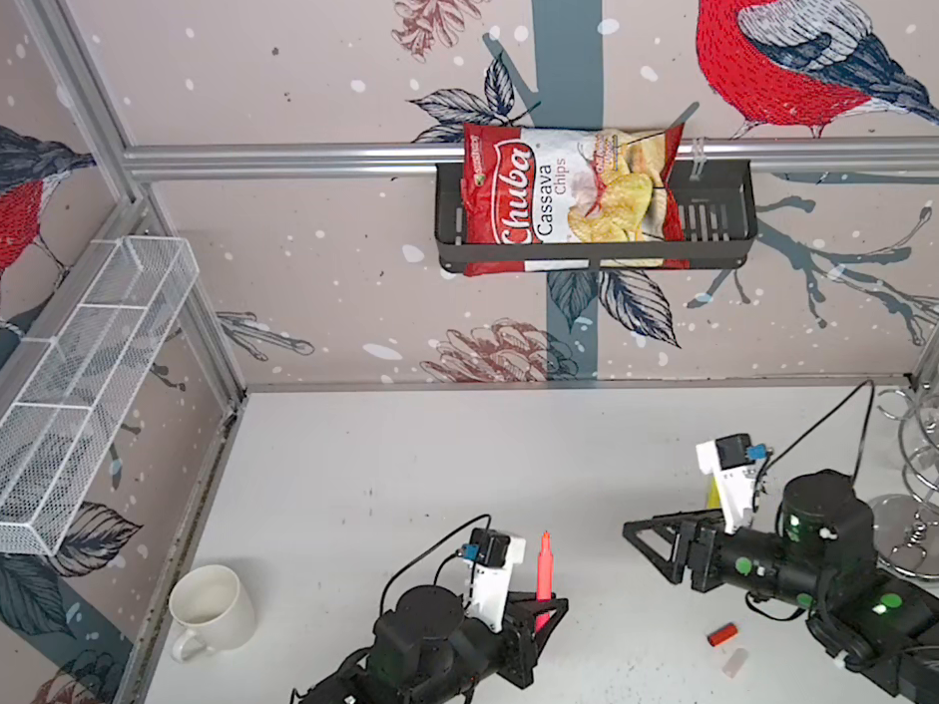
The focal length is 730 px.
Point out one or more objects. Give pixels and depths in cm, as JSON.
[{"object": "white ceramic mug", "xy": [215, 609], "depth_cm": 87.4}, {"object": "red cassava chips bag", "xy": [523, 183], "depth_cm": 89.1}, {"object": "white wire mesh shelf", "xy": [27, 481], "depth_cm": 71.7}, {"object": "aluminium frame crossbar", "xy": [139, 158], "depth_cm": 93.7}]
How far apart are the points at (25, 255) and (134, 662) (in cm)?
53.3
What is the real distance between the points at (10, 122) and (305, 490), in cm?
56.8
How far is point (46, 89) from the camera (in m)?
0.848
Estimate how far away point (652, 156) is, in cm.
87.0
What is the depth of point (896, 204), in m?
1.033
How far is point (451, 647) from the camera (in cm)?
58.9
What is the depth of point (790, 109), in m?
0.933
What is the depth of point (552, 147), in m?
0.871
